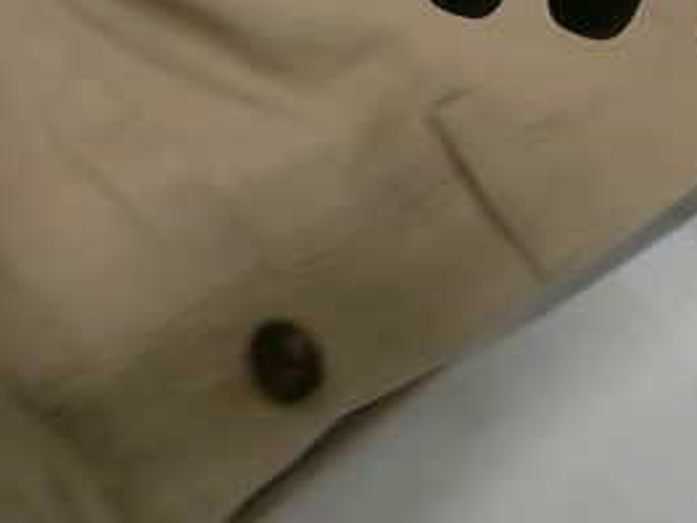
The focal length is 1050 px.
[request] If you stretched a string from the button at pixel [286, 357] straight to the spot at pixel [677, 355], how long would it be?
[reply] They're about 0.119 m apart.
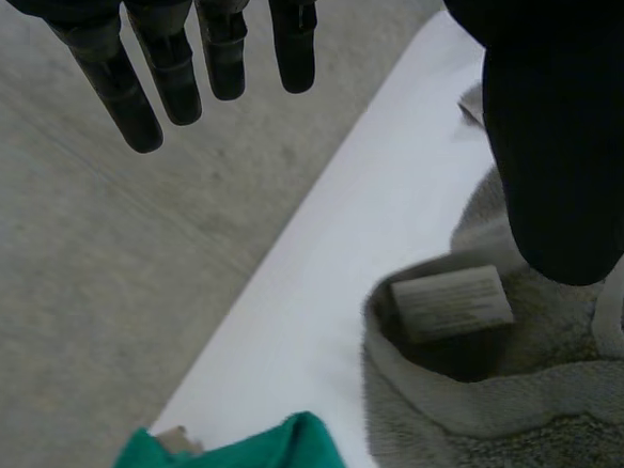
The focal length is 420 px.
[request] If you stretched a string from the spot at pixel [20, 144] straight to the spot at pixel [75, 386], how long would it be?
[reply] They're about 0.349 m apart.
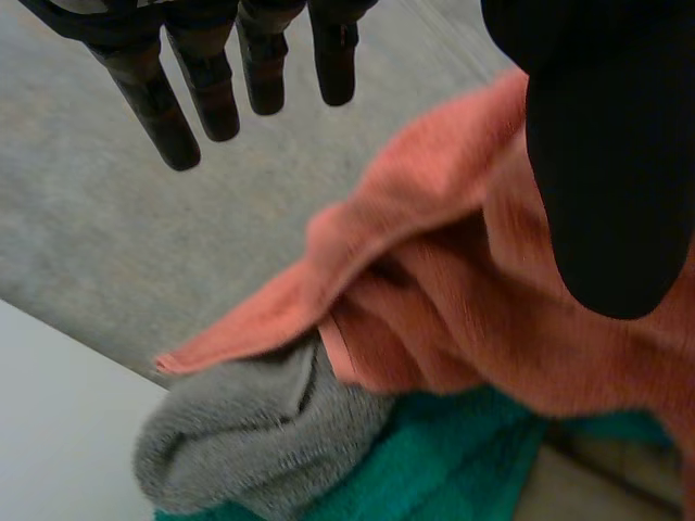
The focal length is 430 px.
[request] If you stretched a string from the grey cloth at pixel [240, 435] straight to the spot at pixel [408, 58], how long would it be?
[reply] They're about 0.490 m apart.
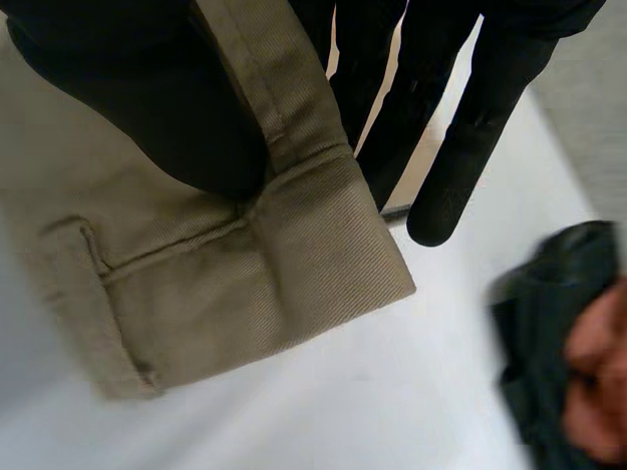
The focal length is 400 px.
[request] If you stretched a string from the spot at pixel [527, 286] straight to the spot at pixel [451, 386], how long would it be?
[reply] They're about 0.100 m apart.
